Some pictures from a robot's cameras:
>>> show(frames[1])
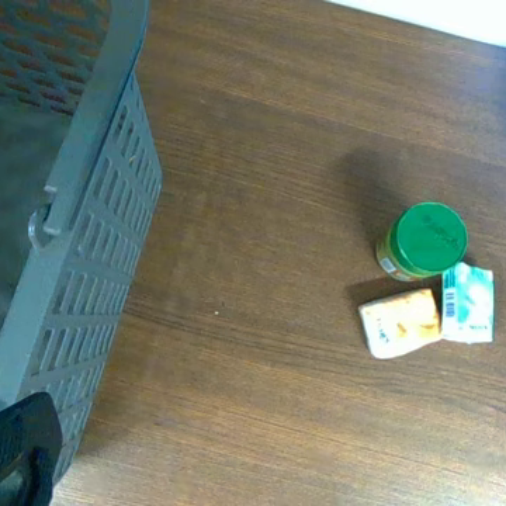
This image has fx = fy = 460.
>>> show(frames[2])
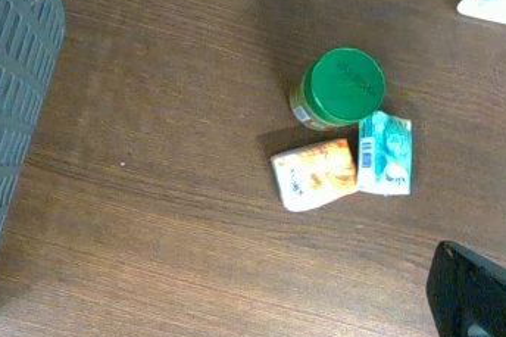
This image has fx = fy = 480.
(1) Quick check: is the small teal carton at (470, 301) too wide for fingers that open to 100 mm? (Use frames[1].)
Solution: no
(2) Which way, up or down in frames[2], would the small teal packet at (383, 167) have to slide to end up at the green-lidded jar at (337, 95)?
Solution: up
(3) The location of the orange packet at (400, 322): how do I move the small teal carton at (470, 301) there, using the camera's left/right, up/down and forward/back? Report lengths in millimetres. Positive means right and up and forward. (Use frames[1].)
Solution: [-69, -22, +8]
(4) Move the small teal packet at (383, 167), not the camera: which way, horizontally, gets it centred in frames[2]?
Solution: left
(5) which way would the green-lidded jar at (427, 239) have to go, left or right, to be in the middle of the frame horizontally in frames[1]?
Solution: left
